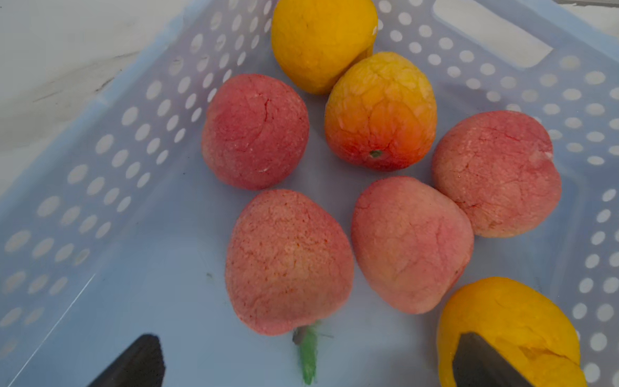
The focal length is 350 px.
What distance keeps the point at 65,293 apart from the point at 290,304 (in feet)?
0.377

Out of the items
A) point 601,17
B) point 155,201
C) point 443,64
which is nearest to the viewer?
point 155,201

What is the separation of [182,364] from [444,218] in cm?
14.4

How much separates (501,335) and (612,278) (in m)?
0.085

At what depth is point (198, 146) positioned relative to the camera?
0.209m

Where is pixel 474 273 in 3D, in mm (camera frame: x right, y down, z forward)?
(99, 44, 217)

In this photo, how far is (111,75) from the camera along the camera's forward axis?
0.222m

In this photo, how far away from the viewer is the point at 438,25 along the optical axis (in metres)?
0.206

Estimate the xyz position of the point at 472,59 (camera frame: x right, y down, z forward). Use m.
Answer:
(0.101, -0.078, 0.211)

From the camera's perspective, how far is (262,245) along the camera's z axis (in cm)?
15.1

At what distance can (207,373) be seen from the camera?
186 mm

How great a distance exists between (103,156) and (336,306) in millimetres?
115

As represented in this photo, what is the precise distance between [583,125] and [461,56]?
0.265ft

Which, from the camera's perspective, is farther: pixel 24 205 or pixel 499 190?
pixel 499 190

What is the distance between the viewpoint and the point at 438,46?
0.709 ft

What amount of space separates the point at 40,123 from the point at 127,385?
0.194m

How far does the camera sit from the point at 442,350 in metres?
0.177

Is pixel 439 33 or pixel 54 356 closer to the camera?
pixel 54 356

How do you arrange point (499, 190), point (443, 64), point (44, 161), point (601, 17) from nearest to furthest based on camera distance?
point (44, 161) < point (499, 190) < point (443, 64) < point (601, 17)

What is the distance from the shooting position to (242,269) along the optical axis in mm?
151

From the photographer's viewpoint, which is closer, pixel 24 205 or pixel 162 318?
pixel 24 205

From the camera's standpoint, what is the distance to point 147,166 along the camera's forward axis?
17.7 cm

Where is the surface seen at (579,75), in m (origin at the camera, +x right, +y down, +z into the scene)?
(0.147, -0.060, 0.186)
